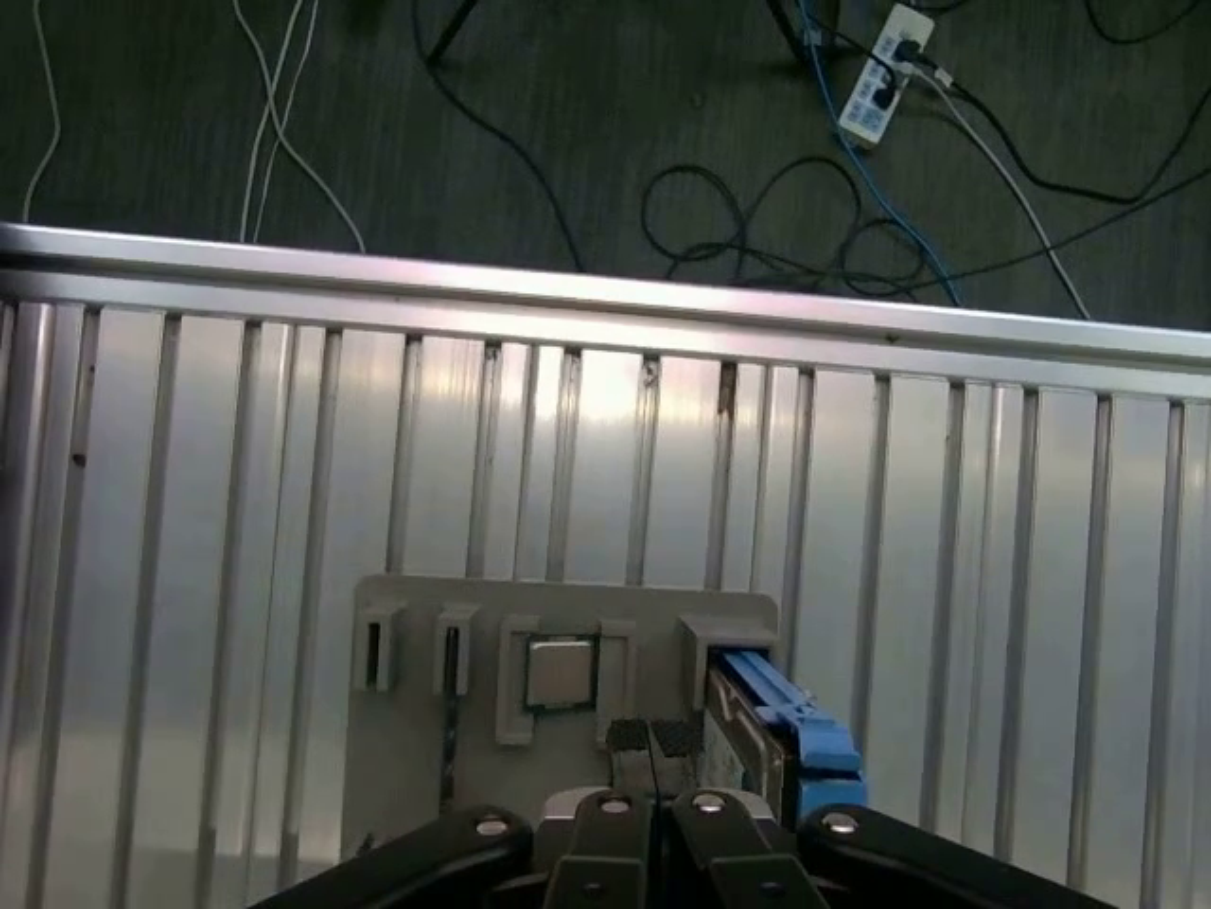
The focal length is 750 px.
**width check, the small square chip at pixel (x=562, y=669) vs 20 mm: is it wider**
Yep.

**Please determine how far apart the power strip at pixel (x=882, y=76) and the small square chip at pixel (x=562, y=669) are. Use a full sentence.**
Taking depth into account, the power strip at pixel (x=882, y=76) and the small square chip at pixel (x=562, y=669) are 125 cm apart.

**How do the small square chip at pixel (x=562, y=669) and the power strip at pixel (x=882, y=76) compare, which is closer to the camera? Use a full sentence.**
Measured from the camera, the closer of the small square chip at pixel (x=562, y=669) and the power strip at pixel (x=882, y=76) is the small square chip.

